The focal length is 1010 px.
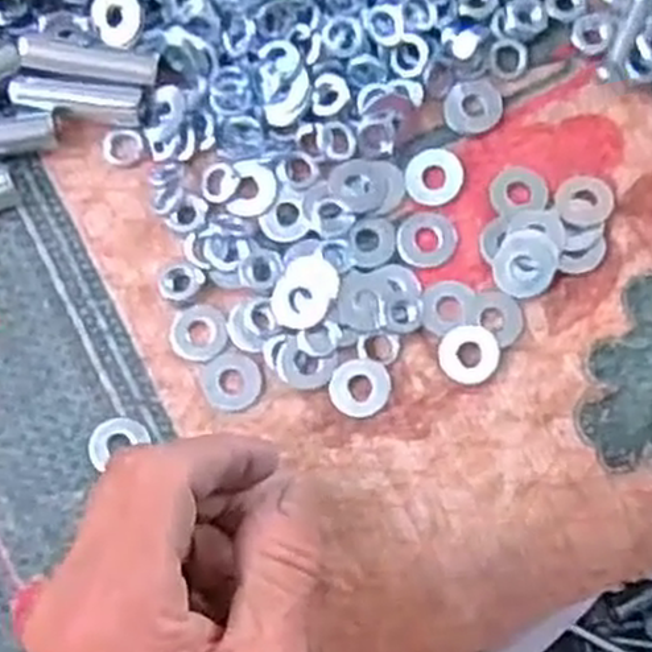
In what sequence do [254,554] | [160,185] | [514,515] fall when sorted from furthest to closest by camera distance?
[160,185], [514,515], [254,554]

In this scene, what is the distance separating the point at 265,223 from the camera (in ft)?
1.084

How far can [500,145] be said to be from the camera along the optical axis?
13.13 inches

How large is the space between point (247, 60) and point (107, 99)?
5.0cm

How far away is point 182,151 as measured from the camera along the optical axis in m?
0.335

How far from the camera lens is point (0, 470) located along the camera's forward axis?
0.319 metres

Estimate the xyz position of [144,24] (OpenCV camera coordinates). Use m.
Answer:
(-0.059, -0.099, 0.340)

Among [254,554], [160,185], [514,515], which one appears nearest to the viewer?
[254,554]

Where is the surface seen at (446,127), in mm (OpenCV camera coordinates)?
(40, -65, 334)

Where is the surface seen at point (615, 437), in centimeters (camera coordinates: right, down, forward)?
(8.8, 3.4, 30.1)

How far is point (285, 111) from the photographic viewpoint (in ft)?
1.088

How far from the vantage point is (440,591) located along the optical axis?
30.3cm

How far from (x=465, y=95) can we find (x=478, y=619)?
0.171 meters

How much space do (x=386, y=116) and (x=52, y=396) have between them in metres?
0.140

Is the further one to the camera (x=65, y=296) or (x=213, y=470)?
(x=65, y=296)

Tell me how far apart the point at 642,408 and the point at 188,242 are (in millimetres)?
152

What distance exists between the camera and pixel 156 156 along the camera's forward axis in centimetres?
33.6

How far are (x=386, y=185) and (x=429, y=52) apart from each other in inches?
1.81

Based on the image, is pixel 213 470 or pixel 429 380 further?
pixel 429 380

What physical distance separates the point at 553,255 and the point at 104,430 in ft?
0.499

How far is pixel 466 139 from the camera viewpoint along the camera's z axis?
0.334 meters

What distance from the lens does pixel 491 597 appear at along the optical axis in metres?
0.312

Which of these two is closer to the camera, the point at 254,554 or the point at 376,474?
the point at 254,554
